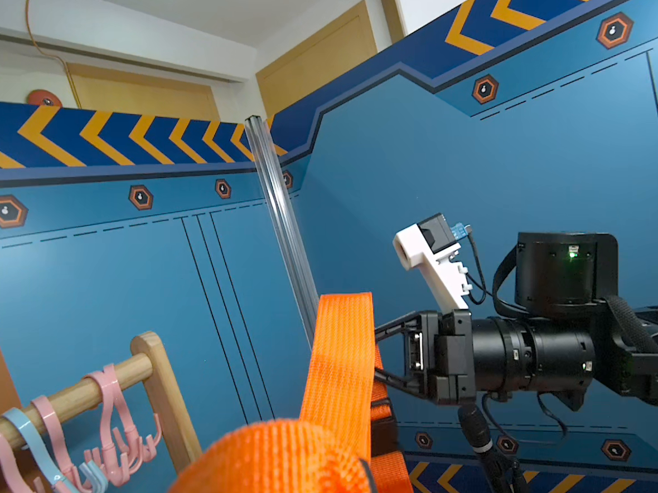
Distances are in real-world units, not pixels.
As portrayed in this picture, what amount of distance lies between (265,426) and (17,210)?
638mm

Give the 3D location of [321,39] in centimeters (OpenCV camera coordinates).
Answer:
(-4.2, -128.5, 258.7)

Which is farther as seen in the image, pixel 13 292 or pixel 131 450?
pixel 13 292

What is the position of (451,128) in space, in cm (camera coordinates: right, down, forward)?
(23.8, -21.1, 72.2)

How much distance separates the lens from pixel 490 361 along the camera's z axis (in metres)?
0.284

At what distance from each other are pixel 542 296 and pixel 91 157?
0.687m

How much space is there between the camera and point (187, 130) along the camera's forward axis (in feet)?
2.693

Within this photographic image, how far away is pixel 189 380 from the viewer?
699 millimetres

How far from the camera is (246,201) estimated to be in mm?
912

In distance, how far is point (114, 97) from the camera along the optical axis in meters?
2.370

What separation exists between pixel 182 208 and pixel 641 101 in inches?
31.74

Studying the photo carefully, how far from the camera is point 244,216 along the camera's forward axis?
35.34 inches

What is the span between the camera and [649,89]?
0.549m

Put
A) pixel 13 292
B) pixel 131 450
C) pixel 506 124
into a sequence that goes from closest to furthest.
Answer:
1. pixel 131 450
2. pixel 13 292
3. pixel 506 124

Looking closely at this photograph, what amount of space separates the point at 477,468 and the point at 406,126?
73.8 centimetres

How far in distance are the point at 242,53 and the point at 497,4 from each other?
257.6 centimetres

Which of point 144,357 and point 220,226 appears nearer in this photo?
point 144,357

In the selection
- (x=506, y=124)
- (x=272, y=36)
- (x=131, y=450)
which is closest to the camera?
(x=131, y=450)

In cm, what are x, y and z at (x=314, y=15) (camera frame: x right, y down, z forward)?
(-8.5, -142.6, 258.1)

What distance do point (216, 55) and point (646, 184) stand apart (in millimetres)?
2706

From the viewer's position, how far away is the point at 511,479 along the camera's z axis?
626 millimetres

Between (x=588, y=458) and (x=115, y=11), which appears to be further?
(x=115, y=11)

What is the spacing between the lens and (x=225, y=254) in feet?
2.719
